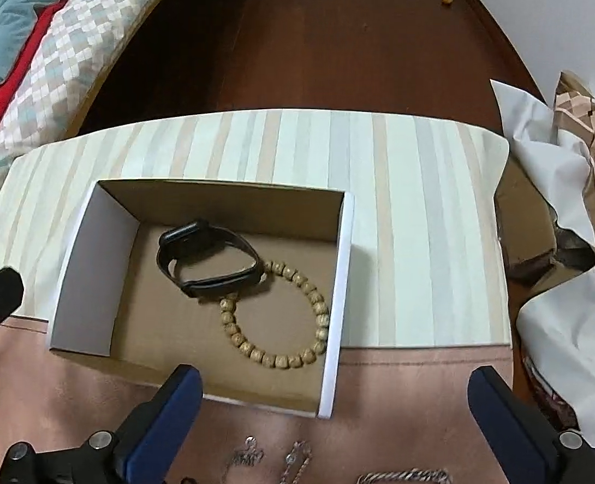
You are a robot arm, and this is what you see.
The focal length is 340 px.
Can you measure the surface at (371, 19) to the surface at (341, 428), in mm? approximately 1332 millimetres
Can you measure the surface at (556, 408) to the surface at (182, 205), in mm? approximately 700 millimetres
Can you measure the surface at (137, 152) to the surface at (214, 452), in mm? approximately 274 millimetres
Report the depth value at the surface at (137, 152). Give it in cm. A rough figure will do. approximately 30 centimetres
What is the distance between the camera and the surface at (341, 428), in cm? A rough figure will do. approximately 20 centimetres
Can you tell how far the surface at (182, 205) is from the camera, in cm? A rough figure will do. approximately 23 centimetres
